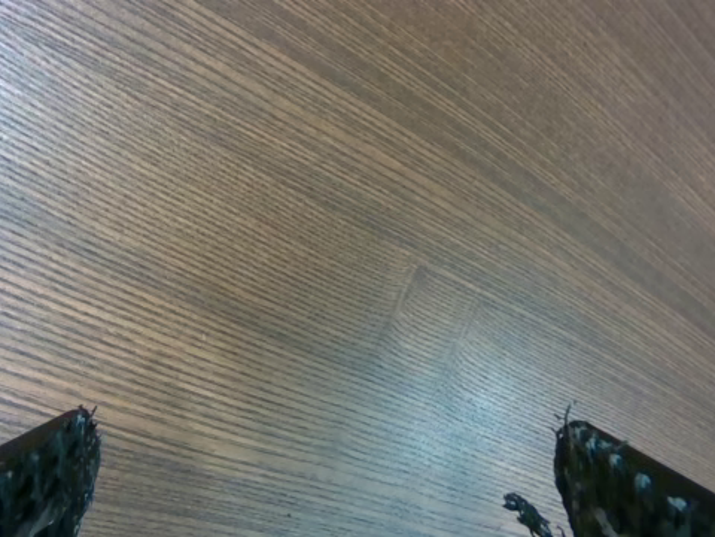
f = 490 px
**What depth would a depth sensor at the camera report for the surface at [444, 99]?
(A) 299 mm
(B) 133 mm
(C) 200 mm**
(C) 200 mm

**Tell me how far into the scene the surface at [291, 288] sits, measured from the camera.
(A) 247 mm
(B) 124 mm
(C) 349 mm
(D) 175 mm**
(D) 175 mm

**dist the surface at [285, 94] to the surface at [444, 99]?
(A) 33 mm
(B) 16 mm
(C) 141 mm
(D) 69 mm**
(D) 69 mm

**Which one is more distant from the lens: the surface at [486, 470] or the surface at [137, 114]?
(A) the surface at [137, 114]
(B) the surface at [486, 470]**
(B) the surface at [486, 470]

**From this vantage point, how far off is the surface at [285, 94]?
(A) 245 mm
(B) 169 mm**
(B) 169 mm

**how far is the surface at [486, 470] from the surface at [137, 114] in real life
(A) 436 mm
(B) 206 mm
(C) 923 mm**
(B) 206 mm

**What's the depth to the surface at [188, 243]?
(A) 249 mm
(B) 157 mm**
(B) 157 mm

